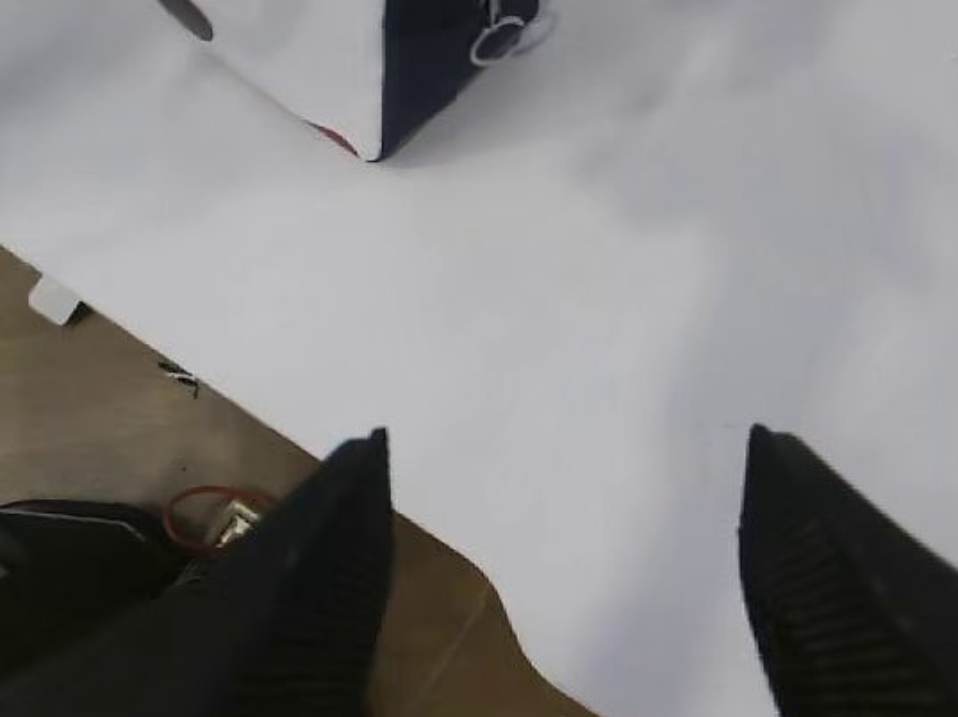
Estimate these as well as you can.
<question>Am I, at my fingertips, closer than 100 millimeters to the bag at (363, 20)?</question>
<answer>nope</answer>
